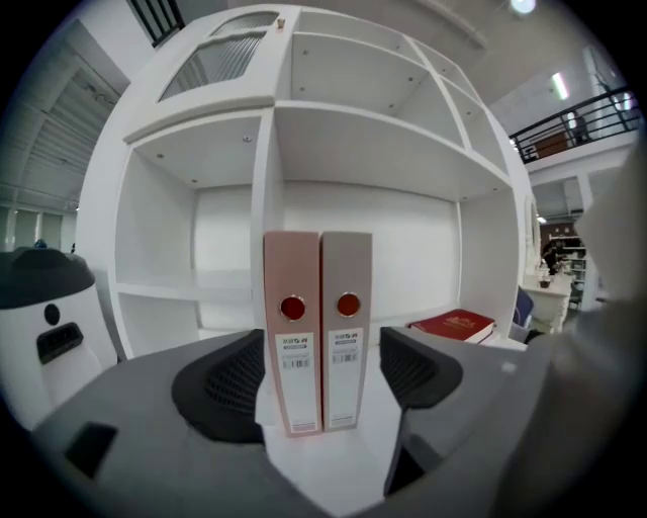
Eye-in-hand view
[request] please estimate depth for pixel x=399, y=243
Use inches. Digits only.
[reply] 18.4
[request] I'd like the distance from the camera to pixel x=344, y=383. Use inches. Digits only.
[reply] 6.7
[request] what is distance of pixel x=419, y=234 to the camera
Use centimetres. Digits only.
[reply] 47.8
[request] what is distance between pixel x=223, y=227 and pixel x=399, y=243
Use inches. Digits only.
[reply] 21.2
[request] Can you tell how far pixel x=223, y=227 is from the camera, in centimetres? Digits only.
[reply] 38.4
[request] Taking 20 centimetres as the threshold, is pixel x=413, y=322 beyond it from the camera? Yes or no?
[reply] yes
